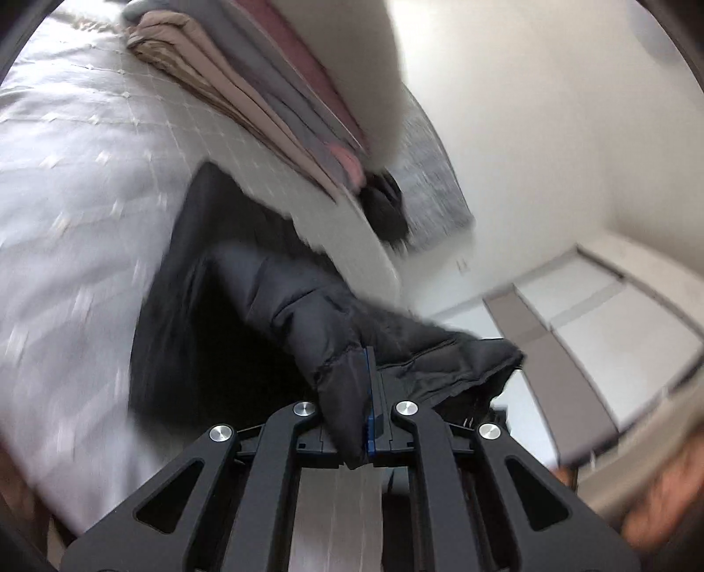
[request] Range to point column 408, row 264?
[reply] 222.7 centimeters.
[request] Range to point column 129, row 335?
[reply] 16.1 centimeters.
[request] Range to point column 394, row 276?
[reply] 128.6 centimeters.
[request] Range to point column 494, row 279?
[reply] 220.5 centimeters.
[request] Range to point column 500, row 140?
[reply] 171.8 centimeters.
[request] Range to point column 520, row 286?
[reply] 205.5 centimeters.
